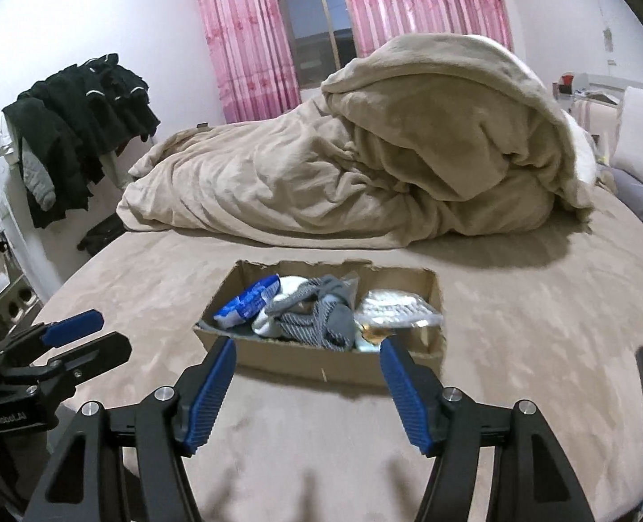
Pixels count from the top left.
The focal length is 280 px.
### Checking: how far is the spot at pixel (155,108) from my camera right now? Report lengths in cm. Just the number.
184.5

### Need to know how much deeper the spot at pixel (154,95) is than the spot at pixel (173,355). Report lengths in cm. Just the number.
147.1

### Which one is deeper in the image, the spot at pixel (361,92) or the cardboard box at (312,363)?
spot at pixel (361,92)

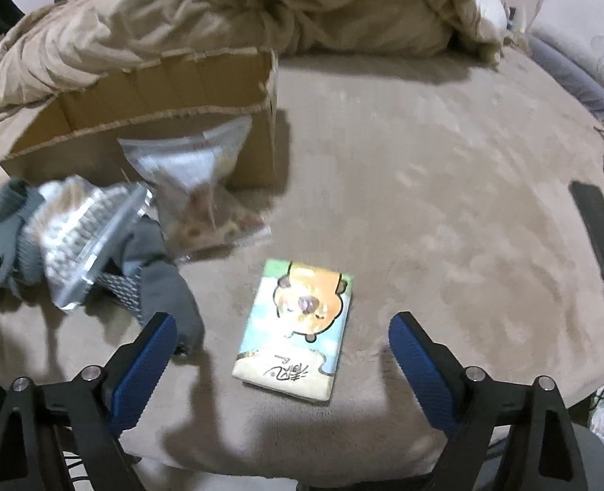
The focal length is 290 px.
### Checking: how far is the spot at pixel (114,263) from my camera right now? Report lengths in cm. Just the number.
14.0

### Need to know how much deeper the spot at pixel (370,155) is than the spot at pixel (124,387). Report lengths in cm. Just the number.
16.2

### Which one is deeper in the image, the spot at pixel (102,115) or the spot at pixel (95,182)?
spot at pixel (102,115)

